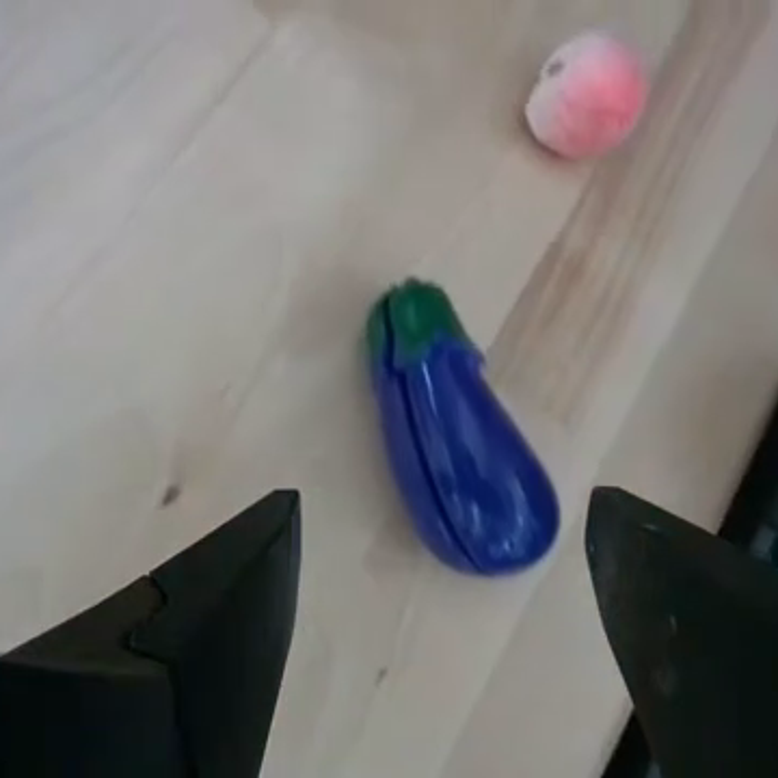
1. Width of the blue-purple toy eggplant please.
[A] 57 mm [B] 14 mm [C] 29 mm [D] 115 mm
C
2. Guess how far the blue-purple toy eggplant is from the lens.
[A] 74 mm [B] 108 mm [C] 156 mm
C
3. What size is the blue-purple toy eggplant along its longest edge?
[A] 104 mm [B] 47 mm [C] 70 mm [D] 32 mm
C
